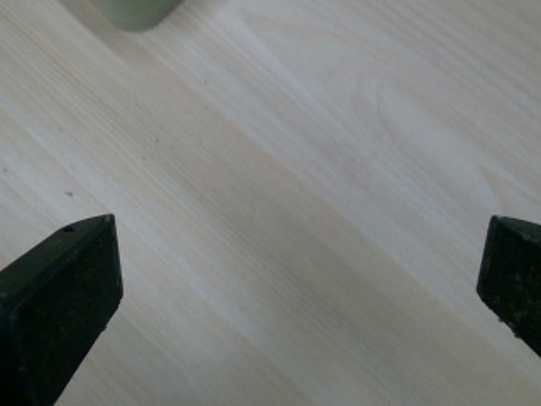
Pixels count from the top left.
farther object (the spot at (0, 327) | the spot at (205, 369))	spot at (205, 369)
the spot at (508, 131) depth from viewpoint (millimeters)	199
the spot at (508, 75) depth (from camera) (millimeters)	203
the spot at (418, 340) distance to camera (millimeters)	186
point-to-point distance the spot at (508, 131)–the spot at (266, 200) (millimeters)	136
the spot at (154, 357) camera depth (millimeters)	189
distance from camera to the spot at (266, 200) (millimeters)	197
